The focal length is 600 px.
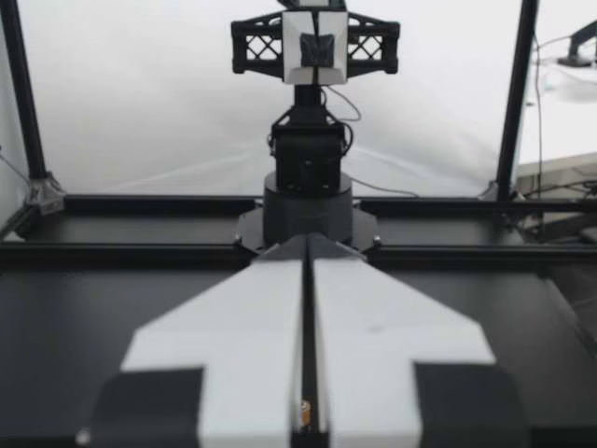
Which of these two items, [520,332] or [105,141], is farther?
[105,141]

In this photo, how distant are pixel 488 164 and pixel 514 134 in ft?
0.208

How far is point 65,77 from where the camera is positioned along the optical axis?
0.868m

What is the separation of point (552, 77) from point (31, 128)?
1.233 metres

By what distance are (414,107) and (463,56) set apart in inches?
3.93

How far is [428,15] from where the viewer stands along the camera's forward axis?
84.0 centimetres

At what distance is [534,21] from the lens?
0.824m

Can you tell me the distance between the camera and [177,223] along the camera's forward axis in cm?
86.7

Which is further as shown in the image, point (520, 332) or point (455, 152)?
point (455, 152)

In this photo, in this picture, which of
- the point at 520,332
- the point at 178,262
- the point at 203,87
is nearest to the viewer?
the point at 520,332

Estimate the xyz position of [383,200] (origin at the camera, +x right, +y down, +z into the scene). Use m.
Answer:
(0.101, -0.031, 0.902)

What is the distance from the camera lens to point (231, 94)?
881mm

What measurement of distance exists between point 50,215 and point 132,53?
27.1 centimetres

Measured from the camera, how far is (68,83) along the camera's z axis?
87.1 cm

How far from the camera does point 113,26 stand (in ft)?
2.761

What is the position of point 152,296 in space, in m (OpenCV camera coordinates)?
(-0.192, 0.089, 0.697)

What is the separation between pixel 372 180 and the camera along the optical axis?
37.25 inches

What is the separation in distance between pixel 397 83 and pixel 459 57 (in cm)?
9.5

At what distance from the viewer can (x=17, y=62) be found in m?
0.838

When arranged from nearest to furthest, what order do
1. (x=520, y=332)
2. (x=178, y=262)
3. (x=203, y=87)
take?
(x=520, y=332) < (x=178, y=262) < (x=203, y=87)

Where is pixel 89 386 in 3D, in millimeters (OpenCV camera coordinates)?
(-214, 157, 559)

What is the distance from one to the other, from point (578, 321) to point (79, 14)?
2.487ft

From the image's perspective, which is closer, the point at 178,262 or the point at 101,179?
the point at 178,262
